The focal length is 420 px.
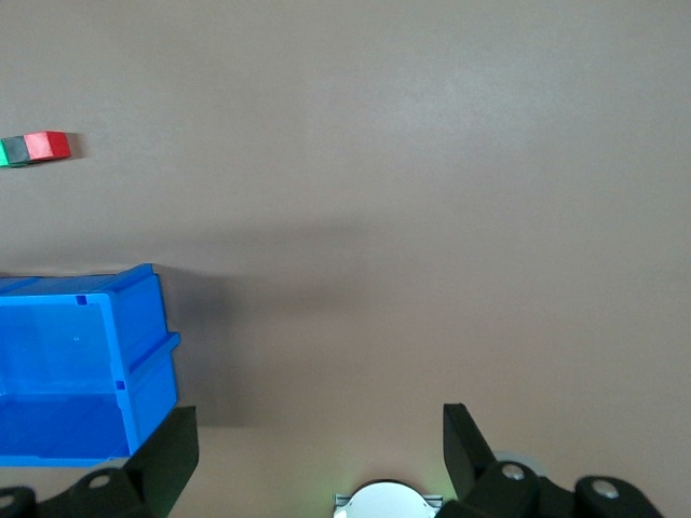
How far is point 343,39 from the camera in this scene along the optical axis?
0.546 metres

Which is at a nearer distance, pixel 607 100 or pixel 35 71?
pixel 607 100

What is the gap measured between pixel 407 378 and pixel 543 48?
499 mm

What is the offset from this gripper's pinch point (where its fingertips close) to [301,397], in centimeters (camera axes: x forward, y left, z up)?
(51.9, 6.5, -16.5)

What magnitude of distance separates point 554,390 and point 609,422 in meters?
0.104

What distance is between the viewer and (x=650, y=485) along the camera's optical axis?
2.184ft

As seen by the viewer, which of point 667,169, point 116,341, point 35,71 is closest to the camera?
point 116,341

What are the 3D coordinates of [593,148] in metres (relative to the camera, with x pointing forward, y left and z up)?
(0.551, -0.326, 0.150)

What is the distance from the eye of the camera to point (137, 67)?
1.894 feet

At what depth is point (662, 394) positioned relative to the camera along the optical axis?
62.6cm

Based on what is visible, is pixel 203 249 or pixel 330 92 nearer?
pixel 330 92

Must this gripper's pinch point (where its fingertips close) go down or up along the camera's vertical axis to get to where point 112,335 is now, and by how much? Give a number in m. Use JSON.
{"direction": "down", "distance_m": 0.032}

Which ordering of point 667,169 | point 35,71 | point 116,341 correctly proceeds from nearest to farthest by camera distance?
point 116,341 → point 667,169 → point 35,71

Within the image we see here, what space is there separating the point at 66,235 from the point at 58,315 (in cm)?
13.7

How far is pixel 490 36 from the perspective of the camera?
0.529 m

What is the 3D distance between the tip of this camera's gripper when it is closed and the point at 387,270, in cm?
46.1

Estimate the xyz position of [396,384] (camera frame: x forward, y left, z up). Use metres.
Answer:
(0.662, -0.077, -0.197)

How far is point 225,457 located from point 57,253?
17.25 inches

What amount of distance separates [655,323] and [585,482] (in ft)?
2.092

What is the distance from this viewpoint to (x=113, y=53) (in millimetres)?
575

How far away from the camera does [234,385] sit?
2.260ft

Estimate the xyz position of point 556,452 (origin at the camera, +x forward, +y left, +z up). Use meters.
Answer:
(0.667, -0.336, -0.309)

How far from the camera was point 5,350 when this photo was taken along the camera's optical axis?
705mm

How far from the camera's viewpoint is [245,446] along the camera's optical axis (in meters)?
0.717

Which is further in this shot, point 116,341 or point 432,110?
point 432,110

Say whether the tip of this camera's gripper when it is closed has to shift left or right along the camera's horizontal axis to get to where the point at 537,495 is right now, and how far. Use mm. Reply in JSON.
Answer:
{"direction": "right", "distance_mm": 55}

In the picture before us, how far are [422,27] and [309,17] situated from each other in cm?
14.8
